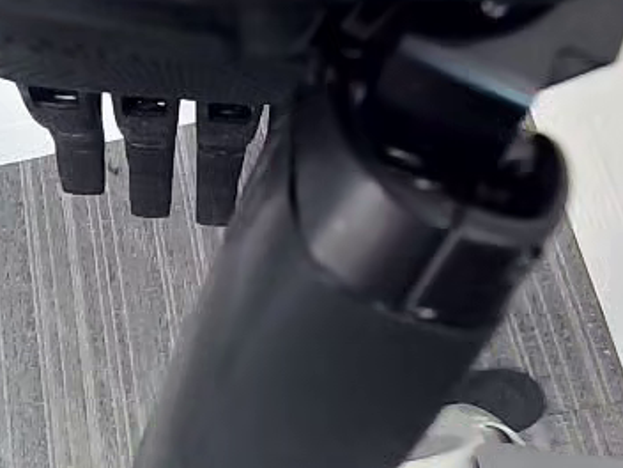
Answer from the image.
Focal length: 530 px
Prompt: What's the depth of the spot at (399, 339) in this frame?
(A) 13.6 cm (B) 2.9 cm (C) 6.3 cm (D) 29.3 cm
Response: (C) 6.3 cm

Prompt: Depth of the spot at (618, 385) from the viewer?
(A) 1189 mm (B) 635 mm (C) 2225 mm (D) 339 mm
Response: (B) 635 mm

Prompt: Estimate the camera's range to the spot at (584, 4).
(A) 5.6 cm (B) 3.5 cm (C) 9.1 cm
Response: (A) 5.6 cm

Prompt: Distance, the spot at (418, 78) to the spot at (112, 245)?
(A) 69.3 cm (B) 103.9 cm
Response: (A) 69.3 cm

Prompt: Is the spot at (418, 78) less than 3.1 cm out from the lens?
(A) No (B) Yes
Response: (A) No

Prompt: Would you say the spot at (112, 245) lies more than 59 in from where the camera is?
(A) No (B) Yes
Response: (A) No

